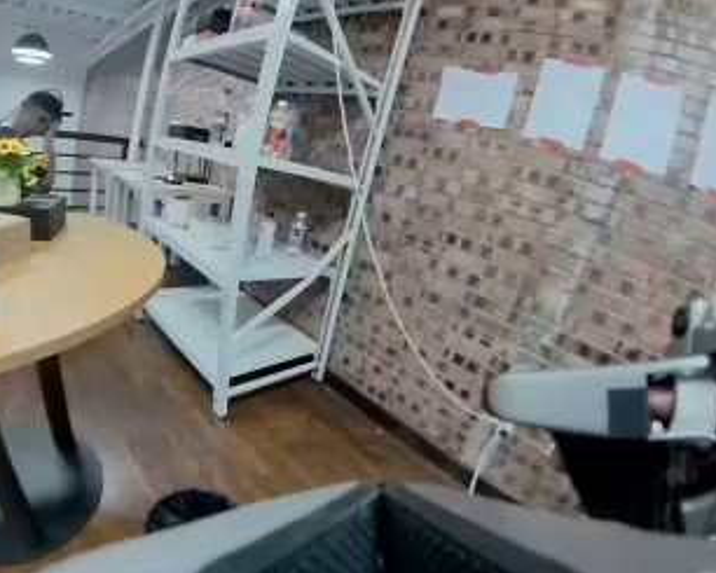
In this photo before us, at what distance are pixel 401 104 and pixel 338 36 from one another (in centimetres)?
38.4

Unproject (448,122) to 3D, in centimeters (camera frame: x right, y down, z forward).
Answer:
(32.0, -59.1, 119.4)

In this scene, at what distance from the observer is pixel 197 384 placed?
139.2 cm

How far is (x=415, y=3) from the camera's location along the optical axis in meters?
1.167

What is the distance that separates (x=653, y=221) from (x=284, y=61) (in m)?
1.380

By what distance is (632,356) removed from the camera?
866 mm

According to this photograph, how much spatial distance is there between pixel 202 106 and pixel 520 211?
232.0 centimetres

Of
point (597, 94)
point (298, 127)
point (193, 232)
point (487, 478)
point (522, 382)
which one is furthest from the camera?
point (298, 127)

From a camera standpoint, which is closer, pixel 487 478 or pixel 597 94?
pixel 597 94

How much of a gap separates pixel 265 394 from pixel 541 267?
1.190 m

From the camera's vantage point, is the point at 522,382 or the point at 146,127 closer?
the point at 522,382

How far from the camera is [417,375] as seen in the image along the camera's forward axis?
1.337 meters

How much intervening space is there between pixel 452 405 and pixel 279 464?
2.182 ft

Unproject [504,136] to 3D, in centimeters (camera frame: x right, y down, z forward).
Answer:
(47.7, -49.8, 107.6)

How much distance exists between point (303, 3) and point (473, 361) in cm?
174.6

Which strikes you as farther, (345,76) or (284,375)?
(284,375)

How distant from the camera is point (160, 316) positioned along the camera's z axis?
1521mm

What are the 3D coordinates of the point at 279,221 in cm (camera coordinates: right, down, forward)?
(-40.5, -34.3, 179.9)

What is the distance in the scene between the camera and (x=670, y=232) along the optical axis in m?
0.793

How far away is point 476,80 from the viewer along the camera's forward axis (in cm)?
111.4

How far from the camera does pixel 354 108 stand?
4.739 ft

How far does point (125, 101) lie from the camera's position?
334.4 centimetres

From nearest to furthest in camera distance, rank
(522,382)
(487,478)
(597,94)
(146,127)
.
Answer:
(522,382)
(597,94)
(487,478)
(146,127)
